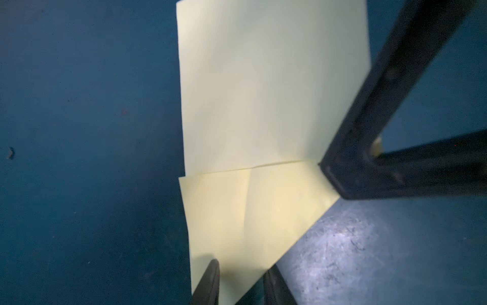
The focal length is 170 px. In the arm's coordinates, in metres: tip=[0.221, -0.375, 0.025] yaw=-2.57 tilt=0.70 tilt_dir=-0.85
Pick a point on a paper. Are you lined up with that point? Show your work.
Paper: pixel (251, 211)
Going straight down, the gripper lands at: (242, 250)
Error right in the picture ~ 0.006 m
Error up in the picture ~ 0.022 m
Picture right, in the arm's axes = (cos(yaw), sin(yaw)) = (cos(-2.57), sin(-2.57)) = (-0.841, -0.541)
Picture up, in the arm's axes = (-sin(yaw), cos(yaw)) = (0.541, -0.841)
Move = error right * picture right + error up * picture up = 0.006 * (-0.841, -0.541) + 0.022 * (0.541, -0.841) = (0.007, -0.022) m
Goal = tip + move = (0.221, -0.375) + (0.007, -0.022) = (0.228, -0.397) m
Distance to move = sqrt(0.007**2 + (-0.022)**2) = 0.023 m
Lined up (within 0.02 m)? 0.023 >= 0.02, so no
